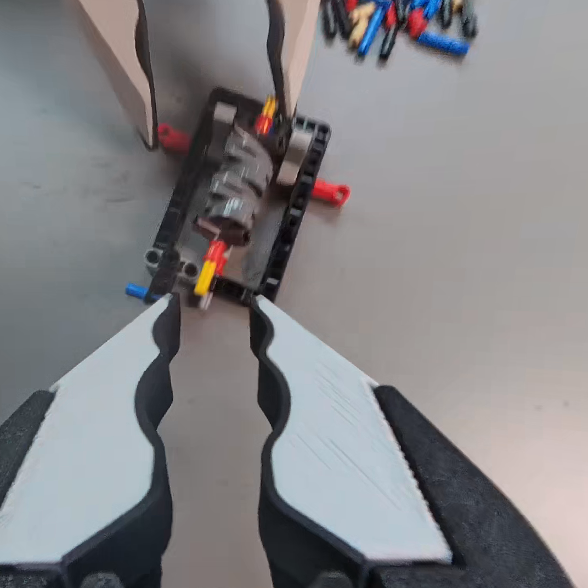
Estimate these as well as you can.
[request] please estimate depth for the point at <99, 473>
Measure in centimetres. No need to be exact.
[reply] 7 centimetres.
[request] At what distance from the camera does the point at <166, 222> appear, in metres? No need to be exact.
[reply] 0.18 metres.
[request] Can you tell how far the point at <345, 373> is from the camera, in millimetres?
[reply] 102 millimetres.
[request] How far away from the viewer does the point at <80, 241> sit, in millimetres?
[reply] 182 millimetres.
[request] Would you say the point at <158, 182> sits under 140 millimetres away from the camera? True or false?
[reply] False.
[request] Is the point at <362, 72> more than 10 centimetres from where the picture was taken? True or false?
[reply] True.
